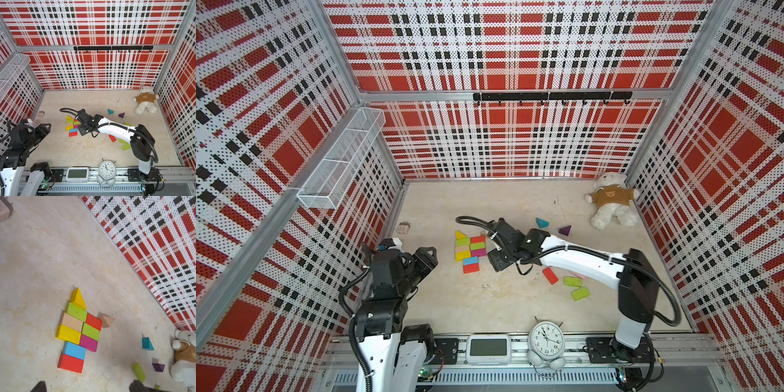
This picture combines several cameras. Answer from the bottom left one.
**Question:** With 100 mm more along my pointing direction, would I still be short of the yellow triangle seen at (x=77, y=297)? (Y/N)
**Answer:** Y

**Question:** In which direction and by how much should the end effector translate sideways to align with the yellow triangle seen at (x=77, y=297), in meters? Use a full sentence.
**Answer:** The side-to-side move that centers the gripper on the yellow triangle seen at (x=77, y=297) is 0.027 m to the left.

